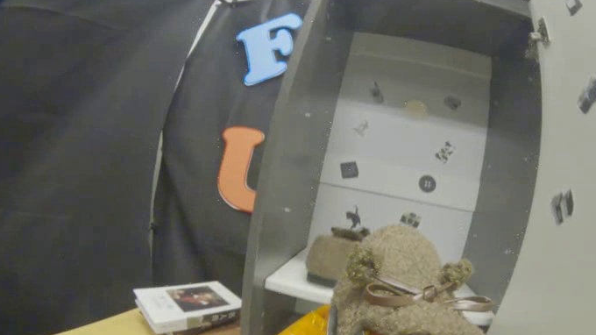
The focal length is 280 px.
- Give me the depth of the surface at <408, 87>. In inches, please. Just the number.
= 23.6
- Depth estimate for the surface at <463, 238>, please. In inches, please. Just the number.
= 20.9
- Of the surface at <186, 116> and the white shelf seen at <289, 281>, which lies nearer to the camera?
= white shelf seen at <289, 281>
- From the camera, how far is the surface at <148, 42>? In inches, please. Just the number.
= 31.6
- Find out if the surface at <395, 131> is farther than 60 inches from the camera
= Nope
- How much distance separates the camera from the surface at <234, 239>? In inches, please. Just the number.
= 35.5
- depth from camera for the surface at <203, 35>
In inches, please. Just the number.
= 38.7
- How far would I have to move to get from the white shelf seen at <289, 281> to the surface at <148, 42> in a straight line? In inches, please. Just the number.
= 38.6
